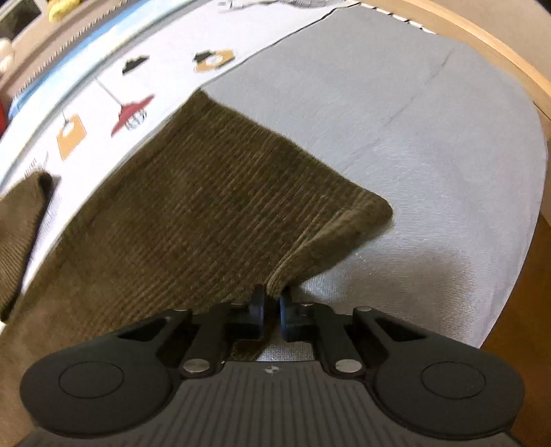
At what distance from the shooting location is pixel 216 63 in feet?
0.912

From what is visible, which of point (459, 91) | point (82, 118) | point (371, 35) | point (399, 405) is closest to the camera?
point (399, 405)

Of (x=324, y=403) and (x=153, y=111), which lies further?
(x=153, y=111)

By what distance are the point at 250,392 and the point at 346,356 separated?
27 mm

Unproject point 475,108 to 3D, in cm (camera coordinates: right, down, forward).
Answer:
(21.9, -13.6, 19.0)

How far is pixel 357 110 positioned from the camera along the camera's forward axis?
0.213 metres

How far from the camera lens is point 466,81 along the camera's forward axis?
0.662 ft

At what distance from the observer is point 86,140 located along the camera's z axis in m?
0.293

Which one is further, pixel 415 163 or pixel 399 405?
pixel 415 163

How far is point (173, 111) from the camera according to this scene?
26.3 cm

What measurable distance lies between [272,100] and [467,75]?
25.1 centimetres

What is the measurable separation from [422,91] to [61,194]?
18.79 inches

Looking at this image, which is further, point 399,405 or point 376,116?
point 376,116

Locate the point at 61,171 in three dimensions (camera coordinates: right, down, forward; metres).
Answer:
(-0.335, -0.096, 0.289)

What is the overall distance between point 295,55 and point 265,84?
65 millimetres

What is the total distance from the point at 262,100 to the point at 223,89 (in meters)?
0.057

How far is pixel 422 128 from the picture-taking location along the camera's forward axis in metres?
0.195

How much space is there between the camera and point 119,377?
46mm

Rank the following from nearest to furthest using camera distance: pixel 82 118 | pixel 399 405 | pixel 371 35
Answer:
1. pixel 399 405
2. pixel 371 35
3. pixel 82 118

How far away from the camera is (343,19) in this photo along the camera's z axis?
0.270m

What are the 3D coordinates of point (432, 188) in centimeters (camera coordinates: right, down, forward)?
(12.8, -3.6, 17.8)

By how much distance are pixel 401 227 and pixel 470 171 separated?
0.096 m

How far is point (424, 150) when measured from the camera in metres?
0.189
